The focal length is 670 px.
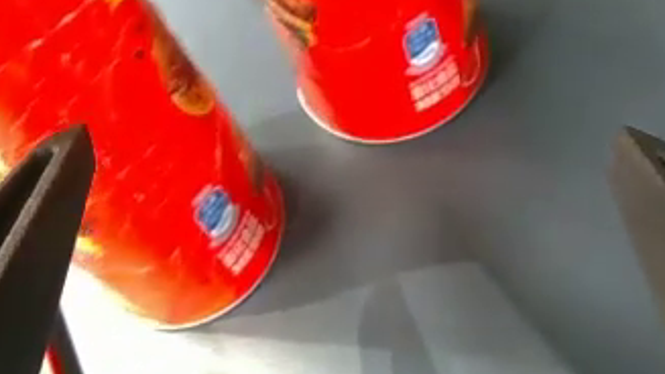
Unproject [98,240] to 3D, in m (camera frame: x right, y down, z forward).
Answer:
(-0.059, 0.014, 0.164)

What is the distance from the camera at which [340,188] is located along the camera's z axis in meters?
0.222

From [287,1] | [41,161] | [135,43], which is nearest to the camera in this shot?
[41,161]

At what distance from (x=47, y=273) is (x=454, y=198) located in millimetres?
136

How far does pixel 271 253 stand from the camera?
0.692ft

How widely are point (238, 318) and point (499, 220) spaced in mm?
85

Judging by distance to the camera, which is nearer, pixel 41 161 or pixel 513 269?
pixel 41 161

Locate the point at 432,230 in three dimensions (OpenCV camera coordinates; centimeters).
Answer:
(3.0, 1.3, 20.5)

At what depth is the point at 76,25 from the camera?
0.123 metres

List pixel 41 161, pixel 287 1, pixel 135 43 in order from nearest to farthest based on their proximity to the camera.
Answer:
pixel 41 161, pixel 135 43, pixel 287 1

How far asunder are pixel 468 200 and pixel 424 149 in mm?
24

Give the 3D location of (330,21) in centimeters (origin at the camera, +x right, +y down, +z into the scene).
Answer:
(-0.1, -4.3, 17.2)

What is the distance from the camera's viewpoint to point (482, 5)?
244mm

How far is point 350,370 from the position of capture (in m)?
0.191

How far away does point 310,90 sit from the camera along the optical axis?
21.6 centimetres

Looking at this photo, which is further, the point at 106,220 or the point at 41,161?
the point at 106,220

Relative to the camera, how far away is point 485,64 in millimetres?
224

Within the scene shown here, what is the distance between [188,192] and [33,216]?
75mm

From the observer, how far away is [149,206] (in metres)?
0.162

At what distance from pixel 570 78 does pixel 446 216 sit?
0.062 metres

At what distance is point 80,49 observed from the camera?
0.126 m

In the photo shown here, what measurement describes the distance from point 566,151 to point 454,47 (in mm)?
47
